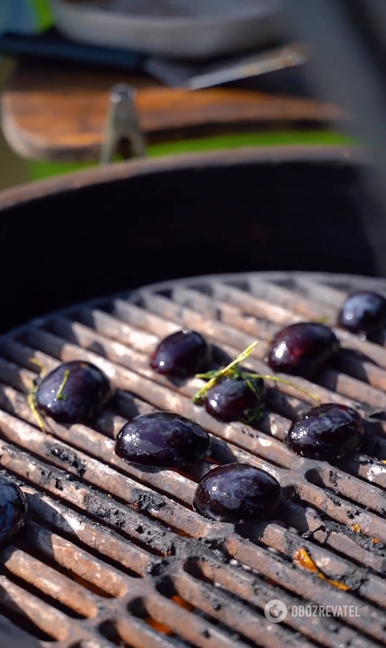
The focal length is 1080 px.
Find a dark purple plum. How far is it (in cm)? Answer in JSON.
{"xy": [162, 441], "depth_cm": 53.0}
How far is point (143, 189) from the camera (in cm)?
67.8
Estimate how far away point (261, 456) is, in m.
0.552
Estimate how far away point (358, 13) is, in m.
0.308
